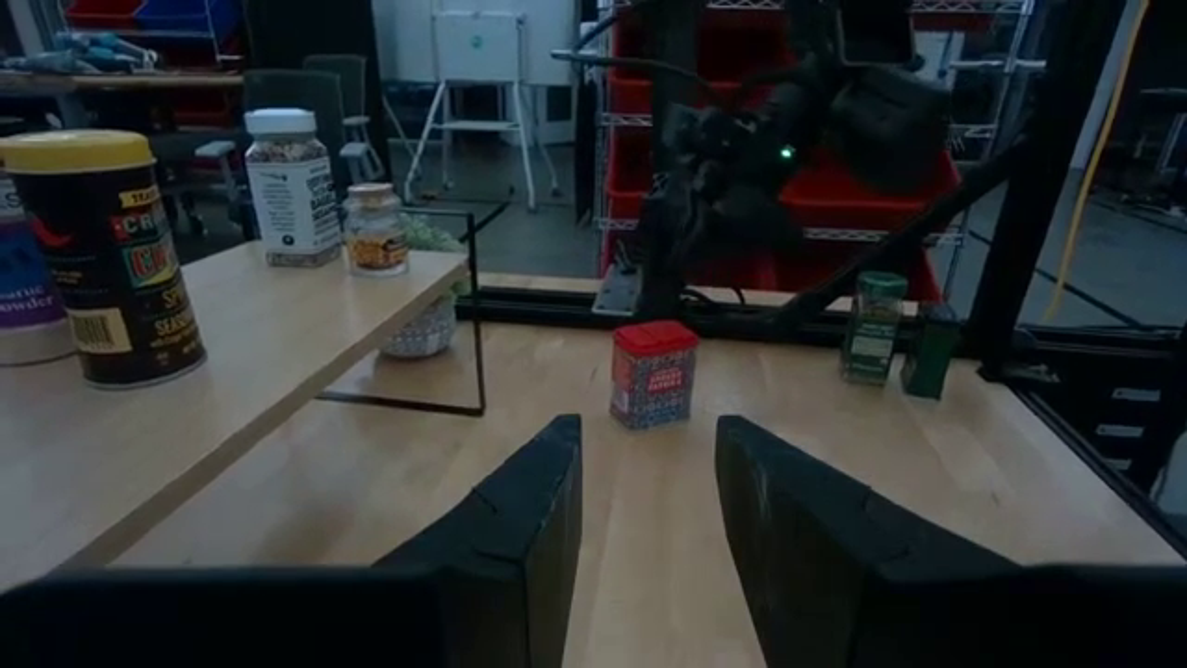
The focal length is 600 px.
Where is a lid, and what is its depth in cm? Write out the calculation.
Location: (657, 336)
Opposite edges: (617, 344), (692, 332)
Size in the image = √((692 - 617)² + (344 - 332)²) = 76 px
True size ≈ 6.5 cm
Distance from the camera = focal length × true size / size in the image = 600 × 6.5 / 76 = 51.3 cm
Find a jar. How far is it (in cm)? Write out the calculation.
Location: (290, 175)
Opposite edges: (278, 110), (306, 265)
Size in the image = √((306 - 278)² + (265 - 110)²) = 158 px
True size ≈ 10.7 cm
Distance from the camera = focal length × true size / size in the image = 600 × 10.7 / 158 = 40.6 cm
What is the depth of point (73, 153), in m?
0.23
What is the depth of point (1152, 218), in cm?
450.1
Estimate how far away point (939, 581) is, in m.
0.05
